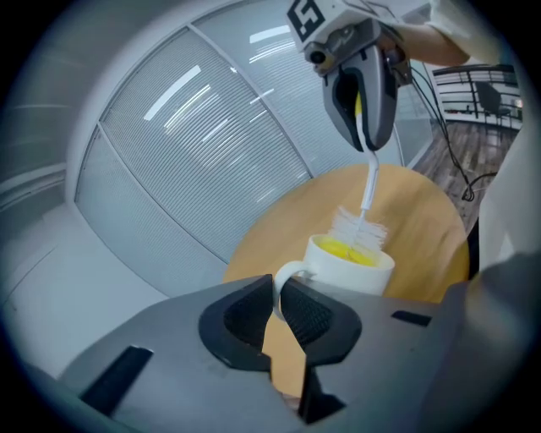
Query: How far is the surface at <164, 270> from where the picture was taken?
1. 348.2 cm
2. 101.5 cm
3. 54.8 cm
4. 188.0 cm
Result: 2
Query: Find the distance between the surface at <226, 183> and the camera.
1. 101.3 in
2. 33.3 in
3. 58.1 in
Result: 2
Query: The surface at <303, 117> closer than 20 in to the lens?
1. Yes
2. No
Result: 2
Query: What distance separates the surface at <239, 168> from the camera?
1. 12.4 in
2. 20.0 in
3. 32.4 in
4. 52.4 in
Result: 3
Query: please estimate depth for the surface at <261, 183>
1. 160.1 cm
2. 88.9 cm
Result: 2
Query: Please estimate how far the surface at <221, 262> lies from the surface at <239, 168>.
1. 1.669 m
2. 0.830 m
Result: 2
